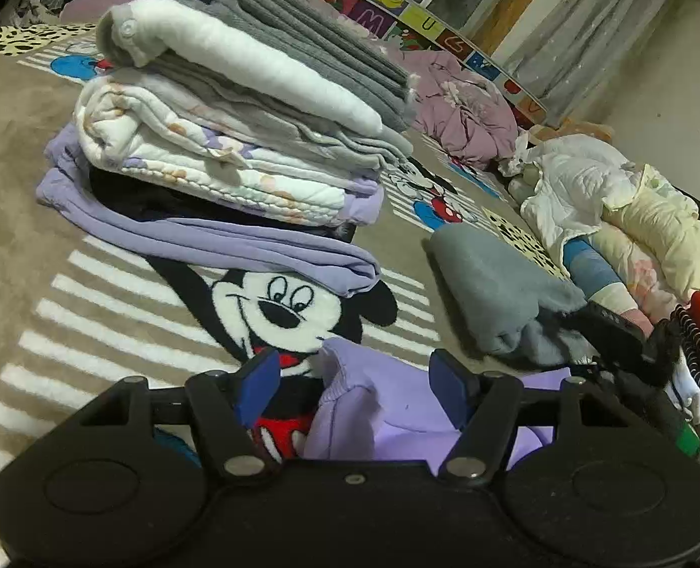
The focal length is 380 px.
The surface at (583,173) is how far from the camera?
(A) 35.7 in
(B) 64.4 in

(A) 35.7 in

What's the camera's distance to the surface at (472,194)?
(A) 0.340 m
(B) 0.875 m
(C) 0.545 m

(B) 0.875 m

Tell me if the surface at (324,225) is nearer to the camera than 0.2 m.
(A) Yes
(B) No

(B) No

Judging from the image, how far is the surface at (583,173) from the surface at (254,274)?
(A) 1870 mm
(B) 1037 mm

(B) 1037 mm

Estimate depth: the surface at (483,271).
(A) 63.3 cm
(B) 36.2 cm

(B) 36.2 cm

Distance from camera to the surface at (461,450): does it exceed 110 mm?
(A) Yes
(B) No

(B) No

